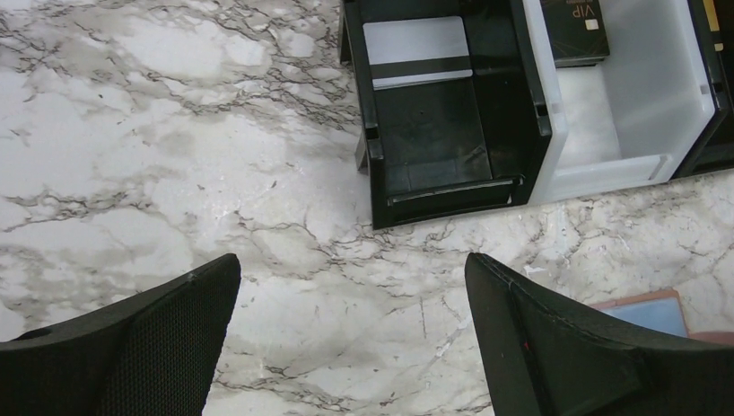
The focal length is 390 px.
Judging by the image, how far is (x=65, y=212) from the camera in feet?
0.95

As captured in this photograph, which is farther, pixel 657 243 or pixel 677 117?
pixel 657 243

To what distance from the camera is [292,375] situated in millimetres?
291

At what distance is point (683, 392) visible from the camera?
0.166 feet

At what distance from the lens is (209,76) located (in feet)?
1.02

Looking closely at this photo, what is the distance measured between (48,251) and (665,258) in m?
0.49

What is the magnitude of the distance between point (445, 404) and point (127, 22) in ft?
1.28

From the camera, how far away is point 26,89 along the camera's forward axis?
296 mm

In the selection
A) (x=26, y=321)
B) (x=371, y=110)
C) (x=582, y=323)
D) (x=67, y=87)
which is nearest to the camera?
(x=582, y=323)

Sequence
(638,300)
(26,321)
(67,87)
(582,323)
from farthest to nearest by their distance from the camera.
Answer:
(638,300) > (67,87) > (26,321) > (582,323)

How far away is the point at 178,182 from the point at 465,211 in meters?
0.22

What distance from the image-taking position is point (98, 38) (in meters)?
0.31

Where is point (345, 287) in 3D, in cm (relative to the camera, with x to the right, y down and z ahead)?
(-1.7, 6.2, 30.1)

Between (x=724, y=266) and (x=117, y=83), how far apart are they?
1.741 feet

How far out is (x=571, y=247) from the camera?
323 mm

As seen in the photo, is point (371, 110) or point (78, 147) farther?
point (78, 147)

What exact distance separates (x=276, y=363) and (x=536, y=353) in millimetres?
243

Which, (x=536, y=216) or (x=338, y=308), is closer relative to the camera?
(x=338, y=308)

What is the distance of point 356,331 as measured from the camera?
0.979 ft

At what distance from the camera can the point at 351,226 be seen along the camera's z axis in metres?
0.31

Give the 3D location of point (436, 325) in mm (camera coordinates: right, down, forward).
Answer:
(55, 93, 305)

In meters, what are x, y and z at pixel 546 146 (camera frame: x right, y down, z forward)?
(0.119, -0.041, 0.254)

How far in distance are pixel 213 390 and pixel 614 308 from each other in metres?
0.32
